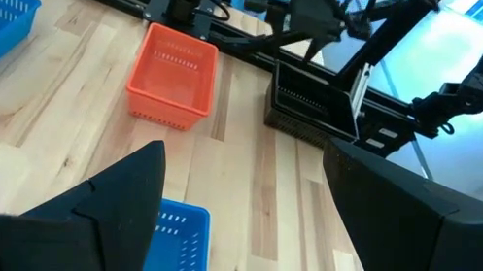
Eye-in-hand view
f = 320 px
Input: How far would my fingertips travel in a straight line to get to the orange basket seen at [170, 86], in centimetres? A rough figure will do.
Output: 41 cm.
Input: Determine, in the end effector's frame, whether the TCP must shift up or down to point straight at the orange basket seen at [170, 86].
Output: Down.
